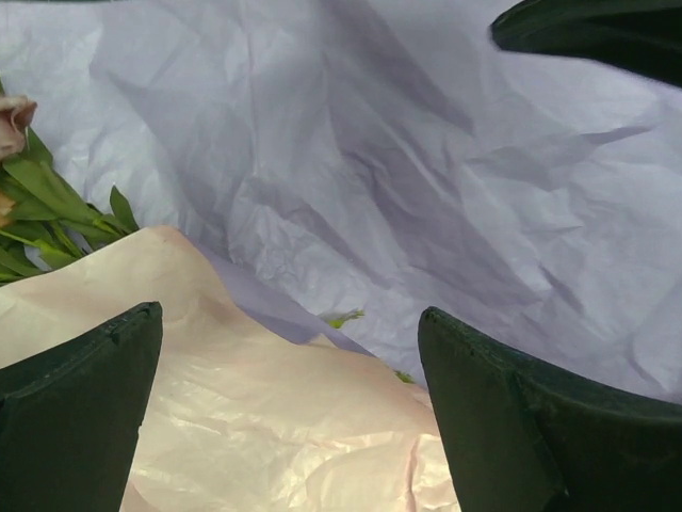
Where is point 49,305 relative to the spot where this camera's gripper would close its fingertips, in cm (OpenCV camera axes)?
(-12.5, 0.5, 6.2)

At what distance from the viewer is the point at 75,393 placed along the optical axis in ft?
0.28

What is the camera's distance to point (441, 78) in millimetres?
268

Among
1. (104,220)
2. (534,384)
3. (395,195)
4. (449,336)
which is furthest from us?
(395,195)

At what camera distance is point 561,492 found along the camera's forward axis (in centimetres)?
7.4

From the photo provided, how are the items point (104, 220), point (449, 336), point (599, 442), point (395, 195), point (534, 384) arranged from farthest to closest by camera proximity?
point (395, 195), point (104, 220), point (449, 336), point (534, 384), point (599, 442)

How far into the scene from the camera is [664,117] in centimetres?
26.6

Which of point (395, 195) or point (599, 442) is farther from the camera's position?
point (395, 195)

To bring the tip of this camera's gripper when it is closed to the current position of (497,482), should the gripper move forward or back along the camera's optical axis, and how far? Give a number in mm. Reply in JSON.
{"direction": "back", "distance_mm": 53}

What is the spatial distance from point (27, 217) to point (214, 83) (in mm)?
140

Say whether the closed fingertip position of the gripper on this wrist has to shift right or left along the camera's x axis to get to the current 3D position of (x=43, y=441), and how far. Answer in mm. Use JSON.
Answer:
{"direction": "left", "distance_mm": 35}

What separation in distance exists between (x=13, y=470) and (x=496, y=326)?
0.30 meters

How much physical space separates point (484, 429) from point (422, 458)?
235 millimetres

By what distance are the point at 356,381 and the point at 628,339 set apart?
0.550 ft

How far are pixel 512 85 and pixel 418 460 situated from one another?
0.24m

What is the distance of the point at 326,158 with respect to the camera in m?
0.30

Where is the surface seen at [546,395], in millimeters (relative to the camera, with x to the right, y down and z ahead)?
(34, 24, 81)

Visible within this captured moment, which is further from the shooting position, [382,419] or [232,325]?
[382,419]

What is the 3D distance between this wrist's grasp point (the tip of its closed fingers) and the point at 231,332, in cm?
10.7

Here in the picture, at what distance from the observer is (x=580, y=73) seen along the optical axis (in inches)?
10.40

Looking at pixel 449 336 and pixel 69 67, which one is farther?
pixel 69 67

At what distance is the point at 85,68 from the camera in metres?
0.26

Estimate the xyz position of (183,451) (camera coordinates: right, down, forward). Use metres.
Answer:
(-0.088, 0.110, 0.249)

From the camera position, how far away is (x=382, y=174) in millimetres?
296

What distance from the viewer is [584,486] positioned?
0.07 meters

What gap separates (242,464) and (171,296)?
0.11m

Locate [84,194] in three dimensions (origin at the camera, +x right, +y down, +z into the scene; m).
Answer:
(-0.150, -0.036, 0.256)
